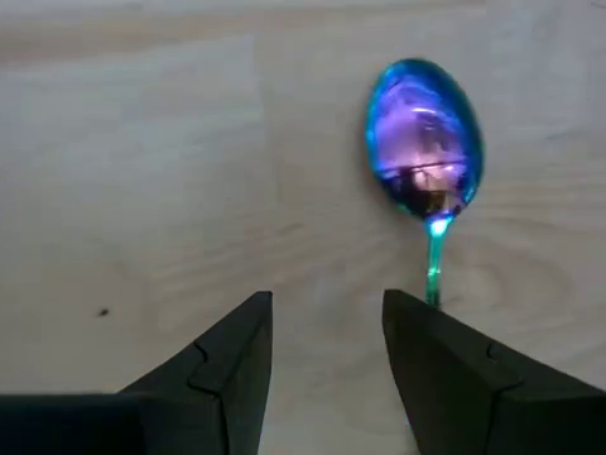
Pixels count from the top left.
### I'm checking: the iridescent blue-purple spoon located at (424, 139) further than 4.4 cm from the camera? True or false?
true

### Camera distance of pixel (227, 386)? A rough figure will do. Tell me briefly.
In camera coordinates, pixel (227, 386) has a depth of 6 cm.

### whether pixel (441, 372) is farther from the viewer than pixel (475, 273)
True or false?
false

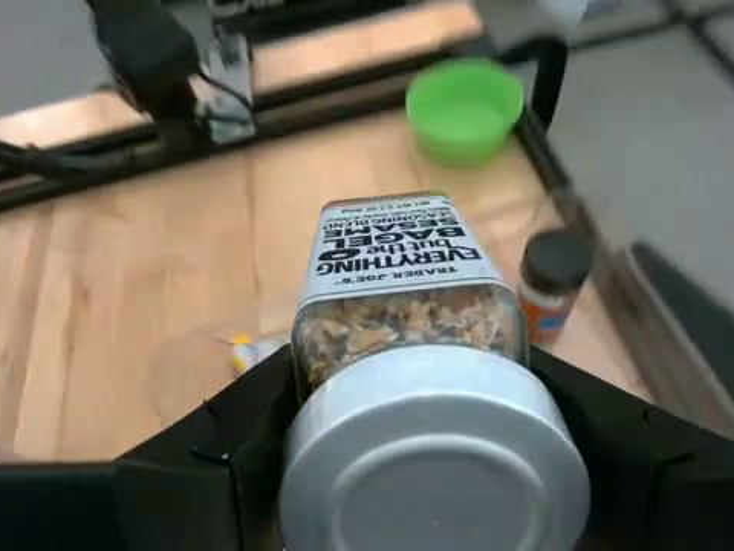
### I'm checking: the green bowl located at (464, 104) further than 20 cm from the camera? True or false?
true

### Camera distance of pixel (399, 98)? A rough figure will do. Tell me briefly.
In camera coordinates, pixel (399, 98) has a depth of 58 cm.

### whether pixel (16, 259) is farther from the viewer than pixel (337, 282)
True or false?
true

